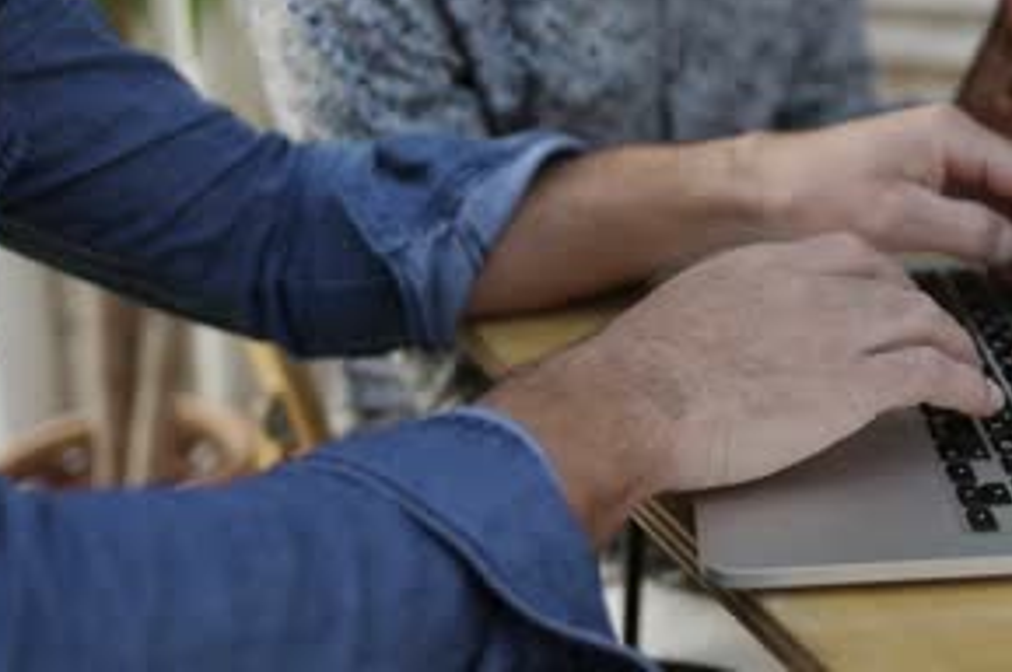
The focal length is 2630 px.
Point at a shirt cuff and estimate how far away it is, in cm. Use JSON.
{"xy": [446, 218], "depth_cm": 119.0}
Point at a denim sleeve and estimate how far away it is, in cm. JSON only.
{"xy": [225, 183], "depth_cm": 119.3}
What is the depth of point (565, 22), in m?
1.421
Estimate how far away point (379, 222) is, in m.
1.188
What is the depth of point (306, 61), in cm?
133.6
